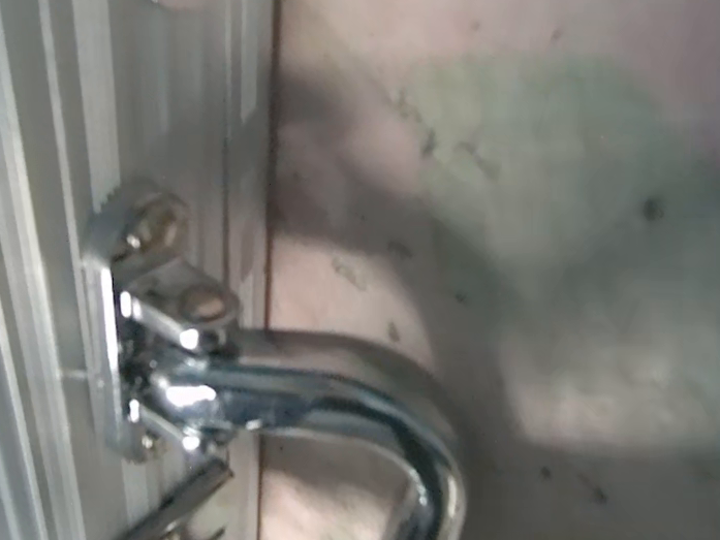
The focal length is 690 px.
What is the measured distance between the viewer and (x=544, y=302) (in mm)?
76

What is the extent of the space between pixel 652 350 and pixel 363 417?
3.0cm

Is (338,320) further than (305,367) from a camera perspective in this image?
Yes

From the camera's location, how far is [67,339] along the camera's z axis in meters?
0.07

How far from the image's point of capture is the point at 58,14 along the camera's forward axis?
5.9 centimetres

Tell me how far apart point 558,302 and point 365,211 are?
25 mm

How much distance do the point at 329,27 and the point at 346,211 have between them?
2.1cm

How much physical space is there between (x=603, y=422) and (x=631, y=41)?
0.04 metres

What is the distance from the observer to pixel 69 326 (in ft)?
0.24

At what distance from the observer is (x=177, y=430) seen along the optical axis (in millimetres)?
80

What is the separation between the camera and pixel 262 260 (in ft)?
0.32

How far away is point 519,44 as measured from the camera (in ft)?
0.22

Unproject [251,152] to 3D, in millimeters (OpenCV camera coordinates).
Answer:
(-14, -14, 87)

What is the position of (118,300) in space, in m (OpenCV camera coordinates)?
(-0.026, 0.003, 0.073)

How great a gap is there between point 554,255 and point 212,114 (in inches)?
1.58

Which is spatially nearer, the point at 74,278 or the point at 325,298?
the point at 74,278

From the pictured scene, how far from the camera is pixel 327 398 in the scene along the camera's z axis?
0.252ft

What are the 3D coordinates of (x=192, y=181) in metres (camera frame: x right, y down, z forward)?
(-0.020, -0.010, 0.080)

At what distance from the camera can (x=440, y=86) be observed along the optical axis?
7.4cm

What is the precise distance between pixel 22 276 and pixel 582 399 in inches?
2.34
